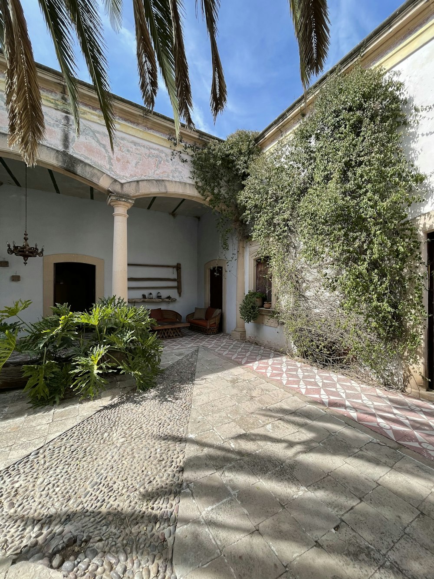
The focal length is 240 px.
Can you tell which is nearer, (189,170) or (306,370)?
(306,370)

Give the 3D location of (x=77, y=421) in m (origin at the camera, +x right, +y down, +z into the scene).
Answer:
(-1.52, 1.43, 2.57)

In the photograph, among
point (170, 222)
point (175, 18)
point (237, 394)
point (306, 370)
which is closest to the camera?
point (175, 18)

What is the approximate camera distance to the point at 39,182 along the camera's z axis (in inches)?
261

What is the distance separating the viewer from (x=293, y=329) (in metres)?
4.59

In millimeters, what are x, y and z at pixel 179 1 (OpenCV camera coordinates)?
(-326, -2465, 2031)

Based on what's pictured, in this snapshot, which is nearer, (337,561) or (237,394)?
(337,561)

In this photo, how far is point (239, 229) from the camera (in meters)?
6.60

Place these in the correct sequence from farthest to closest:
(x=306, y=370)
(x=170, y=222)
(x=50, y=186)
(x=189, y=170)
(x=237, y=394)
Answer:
(x=170, y=222)
(x=50, y=186)
(x=189, y=170)
(x=306, y=370)
(x=237, y=394)

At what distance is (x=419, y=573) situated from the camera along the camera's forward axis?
1186 millimetres

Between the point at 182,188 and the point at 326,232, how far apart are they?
3589 millimetres

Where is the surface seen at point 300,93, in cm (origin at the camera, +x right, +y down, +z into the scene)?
(167, -389, 470)

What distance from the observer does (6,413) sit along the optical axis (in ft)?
8.87

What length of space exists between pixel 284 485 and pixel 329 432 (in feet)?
2.89

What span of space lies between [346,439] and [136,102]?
21.9 feet

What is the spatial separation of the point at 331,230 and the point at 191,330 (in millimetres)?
5888

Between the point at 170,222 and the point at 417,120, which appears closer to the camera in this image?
the point at 417,120

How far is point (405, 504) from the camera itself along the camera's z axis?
1.56m

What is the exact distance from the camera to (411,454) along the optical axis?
2.04m

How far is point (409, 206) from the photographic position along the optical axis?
3.23 meters

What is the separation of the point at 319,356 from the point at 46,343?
4.30m

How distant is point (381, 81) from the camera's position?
3496 mm

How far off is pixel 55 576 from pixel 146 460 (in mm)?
844
